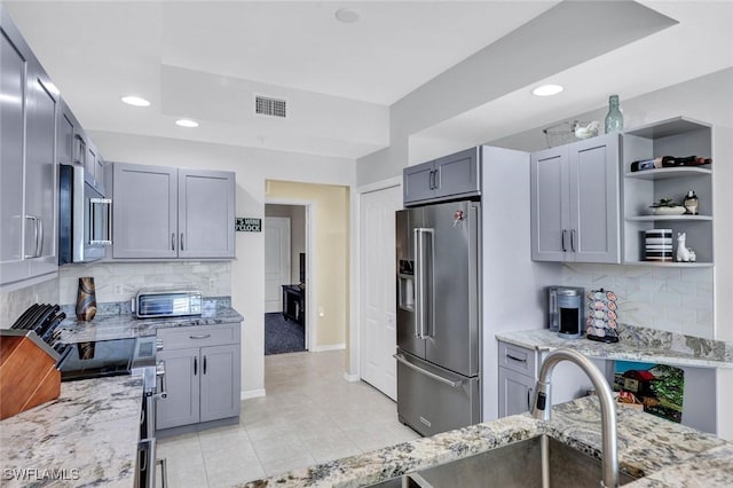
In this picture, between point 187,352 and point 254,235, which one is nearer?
point 187,352

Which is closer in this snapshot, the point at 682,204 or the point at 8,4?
the point at 8,4

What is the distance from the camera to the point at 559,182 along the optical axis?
109 inches

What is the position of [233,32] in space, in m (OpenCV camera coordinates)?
(-0.86, -1.36, 2.62)

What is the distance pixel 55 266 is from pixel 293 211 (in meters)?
7.10

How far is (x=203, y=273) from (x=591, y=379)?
11.8 feet

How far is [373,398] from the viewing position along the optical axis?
4.09 meters

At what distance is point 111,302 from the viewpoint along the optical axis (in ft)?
11.6

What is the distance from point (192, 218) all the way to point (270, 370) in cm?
229

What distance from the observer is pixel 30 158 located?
134 cm

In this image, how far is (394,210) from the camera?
3.99 metres

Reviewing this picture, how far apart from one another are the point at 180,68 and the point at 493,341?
10.1 feet

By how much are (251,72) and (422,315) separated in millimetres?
2330

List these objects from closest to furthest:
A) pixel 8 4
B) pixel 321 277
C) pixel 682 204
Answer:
pixel 8 4, pixel 682 204, pixel 321 277

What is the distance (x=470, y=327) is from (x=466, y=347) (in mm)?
146

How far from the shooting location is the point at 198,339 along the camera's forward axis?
3299 mm

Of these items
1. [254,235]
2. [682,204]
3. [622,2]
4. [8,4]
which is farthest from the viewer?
[254,235]

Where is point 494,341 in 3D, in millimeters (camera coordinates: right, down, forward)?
(874, 670, 2783)

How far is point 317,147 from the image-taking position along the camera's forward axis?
405 cm

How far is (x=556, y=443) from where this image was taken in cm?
127

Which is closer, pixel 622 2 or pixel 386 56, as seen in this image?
pixel 622 2

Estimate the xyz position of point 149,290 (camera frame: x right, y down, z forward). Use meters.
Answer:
(-1.94, 0.41, 3.63)

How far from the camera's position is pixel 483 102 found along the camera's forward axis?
2.88 m
